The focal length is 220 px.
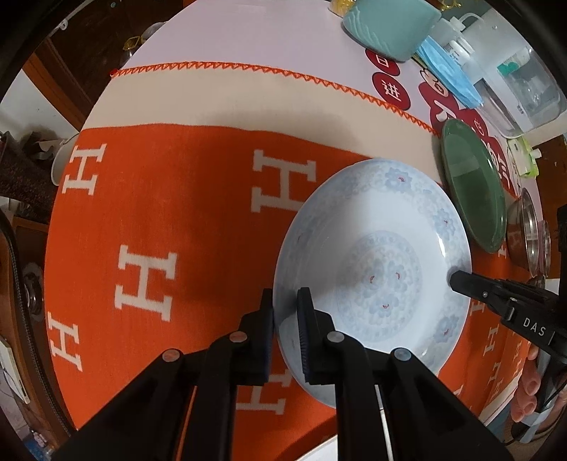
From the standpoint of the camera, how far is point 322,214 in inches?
5.04

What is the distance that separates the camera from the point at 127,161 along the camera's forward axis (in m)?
0.12

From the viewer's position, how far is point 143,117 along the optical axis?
0.13 meters

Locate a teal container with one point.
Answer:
(390, 25)

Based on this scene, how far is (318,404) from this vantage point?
0.13 meters

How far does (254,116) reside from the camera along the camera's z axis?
14.6 centimetres

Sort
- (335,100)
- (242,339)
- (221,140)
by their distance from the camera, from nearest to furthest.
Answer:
1. (242,339)
2. (221,140)
3. (335,100)

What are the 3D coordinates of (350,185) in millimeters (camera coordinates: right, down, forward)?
(43, -35, 130)

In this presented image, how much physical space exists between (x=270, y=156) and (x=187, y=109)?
0.08 metres

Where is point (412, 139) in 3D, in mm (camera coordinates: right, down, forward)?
(133, -104, 177)

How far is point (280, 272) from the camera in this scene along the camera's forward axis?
111 mm

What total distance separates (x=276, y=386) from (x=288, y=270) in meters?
0.09

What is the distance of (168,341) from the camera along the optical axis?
0.389ft

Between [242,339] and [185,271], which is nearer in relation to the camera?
[242,339]

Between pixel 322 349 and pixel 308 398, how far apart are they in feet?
0.32

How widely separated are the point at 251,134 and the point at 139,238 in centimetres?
10.5

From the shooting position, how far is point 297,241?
0.391 feet

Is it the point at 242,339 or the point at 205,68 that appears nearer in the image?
the point at 242,339
